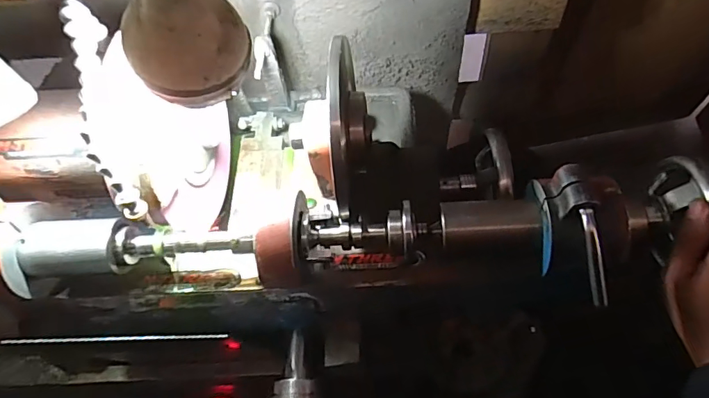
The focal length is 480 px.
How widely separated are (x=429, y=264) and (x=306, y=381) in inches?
7.45

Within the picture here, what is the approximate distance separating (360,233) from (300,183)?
170mm

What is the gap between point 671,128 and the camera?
1190 millimetres

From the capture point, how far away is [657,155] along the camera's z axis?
121.4cm

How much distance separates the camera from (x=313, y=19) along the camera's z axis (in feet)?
2.188

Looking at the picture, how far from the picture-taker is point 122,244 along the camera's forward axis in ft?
1.373

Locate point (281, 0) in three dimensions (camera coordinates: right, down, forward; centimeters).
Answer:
(-9.7, -27.0, 63.7)

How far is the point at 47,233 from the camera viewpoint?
43.6 centimetres

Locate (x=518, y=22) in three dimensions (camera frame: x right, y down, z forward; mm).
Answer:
(246, -265, 681)

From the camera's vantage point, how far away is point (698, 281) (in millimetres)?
332

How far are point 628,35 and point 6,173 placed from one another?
43.61 inches

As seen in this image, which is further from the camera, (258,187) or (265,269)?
(258,187)

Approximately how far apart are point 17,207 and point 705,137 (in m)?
1.404

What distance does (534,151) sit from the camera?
39.05 inches

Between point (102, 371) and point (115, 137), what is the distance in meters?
0.329

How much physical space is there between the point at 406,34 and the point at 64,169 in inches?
18.22

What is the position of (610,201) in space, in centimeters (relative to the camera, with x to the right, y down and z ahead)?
(20.0, 0.2, 35.6)

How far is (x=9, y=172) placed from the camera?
46.5cm

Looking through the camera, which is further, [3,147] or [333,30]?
[333,30]

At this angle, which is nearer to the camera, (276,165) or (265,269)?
(265,269)

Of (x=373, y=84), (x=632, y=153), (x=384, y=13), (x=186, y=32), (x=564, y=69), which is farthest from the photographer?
(x=632, y=153)

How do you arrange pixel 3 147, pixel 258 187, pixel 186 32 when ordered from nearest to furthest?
pixel 186 32, pixel 3 147, pixel 258 187

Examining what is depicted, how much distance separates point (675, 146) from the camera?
1208 millimetres
